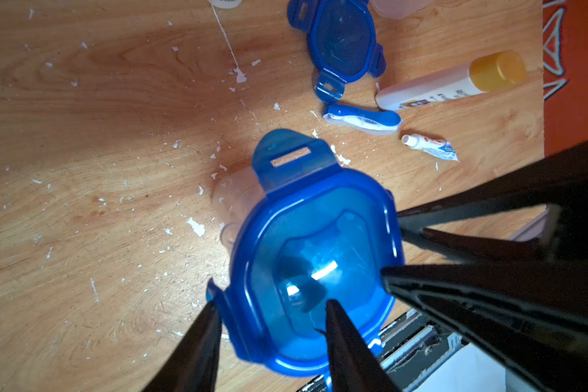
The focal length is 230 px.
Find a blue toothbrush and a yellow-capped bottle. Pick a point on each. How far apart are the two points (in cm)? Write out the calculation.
Blue toothbrush: at (364, 119), depth: about 25.5 cm
Yellow-capped bottle: at (447, 81), depth: about 19.8 cm
Difference across the image: about 5.3 cm
Depth difference = 25.5 - 19.8 = 5.7 cm
Total distance = sqrt(difference across the image^2 + depth difference^2) = sqrt(5.3^2 + 5.7^2) = 7.8 cm
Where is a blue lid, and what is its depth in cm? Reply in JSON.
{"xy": [314, 253], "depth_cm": 9.6}
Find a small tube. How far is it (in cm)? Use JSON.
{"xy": [430, 148], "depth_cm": 29.4}
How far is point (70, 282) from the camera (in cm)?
18.4
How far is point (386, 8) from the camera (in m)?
0.255
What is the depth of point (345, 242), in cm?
10.2
